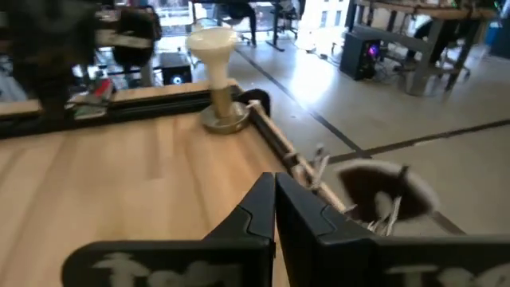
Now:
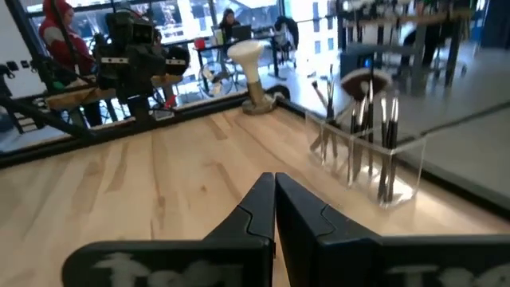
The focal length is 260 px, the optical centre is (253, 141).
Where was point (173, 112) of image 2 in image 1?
[105, 107]
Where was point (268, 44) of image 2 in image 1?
[272, 7]
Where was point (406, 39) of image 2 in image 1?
[417, 31]
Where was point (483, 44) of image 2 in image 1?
[492, 50]
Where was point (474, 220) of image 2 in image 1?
out of view
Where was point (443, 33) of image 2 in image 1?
[460, 31]
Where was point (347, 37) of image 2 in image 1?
[356, 16]
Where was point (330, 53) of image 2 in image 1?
[335, 30]
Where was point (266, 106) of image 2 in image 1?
[232, 124]
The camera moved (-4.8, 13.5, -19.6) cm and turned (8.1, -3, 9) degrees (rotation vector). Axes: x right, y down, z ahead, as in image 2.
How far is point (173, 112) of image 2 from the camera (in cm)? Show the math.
Same point in image 1: (105, 107)
Lens distortion: small
Corrected for the turn = (105, 107) rotated by (-8.1, 3, -9) degrees = (122, 166)
Shift in y = 166 - 112 = 54 px
Pixels from centre = 166 - 141 = 25 px
Depth = (focal length × move down - pixels from centre × move ahead) / shift = (260 × 13.5 - 25 × (-19.6)) / 54 = (3510 - (-490)) / 54 = 4000 / 54 = 74.1 cm
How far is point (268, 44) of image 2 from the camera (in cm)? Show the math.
Same point in image 1: (272, 7)
Lens distortion: small
Corrected for the turn = (272, 7) rotated by (-8.1, 3, -9) degrees = (267, 48)
Shift in y = 48 - 44 = 4 px, too small to triangulate
Depth ≈ 488.7 cm
